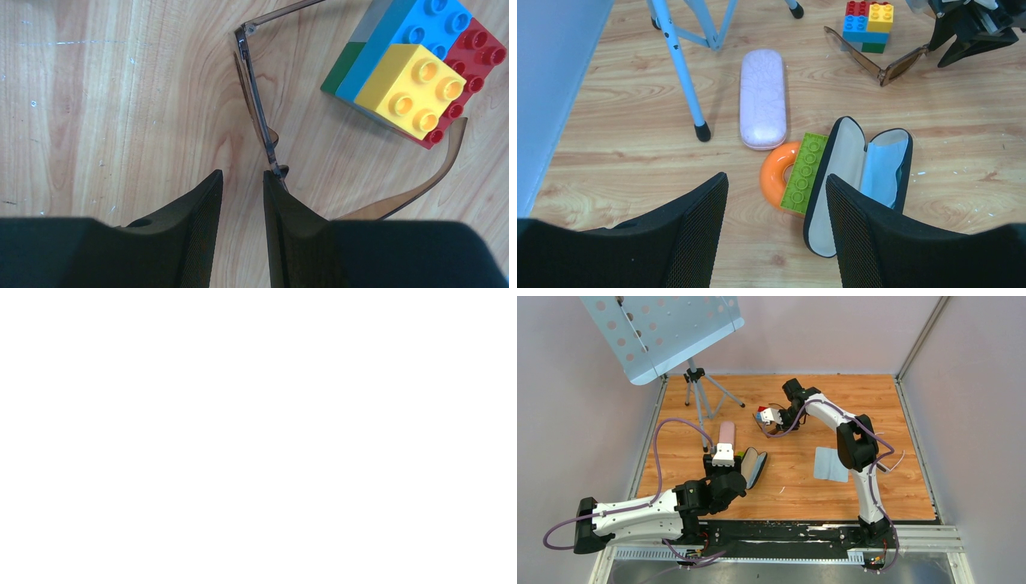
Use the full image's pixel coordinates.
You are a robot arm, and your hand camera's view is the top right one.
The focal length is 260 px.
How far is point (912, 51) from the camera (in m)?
0.356
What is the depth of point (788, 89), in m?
0.388
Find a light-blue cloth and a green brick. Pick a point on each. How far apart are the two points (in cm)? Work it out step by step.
Light-blue cloth: at (884, 168), depth: about 29.0 cm
Green brick: at (806, 173), depth: about 30.1 cm
Gap in the image plane: about 8.7 cm
Depth gap = 30.1 - 29.0 = 1.1 cm
Straight-line distance = sqrt(gap in the image plane^2 + depth gap^2) = sqrt(8.7^2 + 1.1^2) = 8.8 cm
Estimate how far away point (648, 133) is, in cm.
38.6
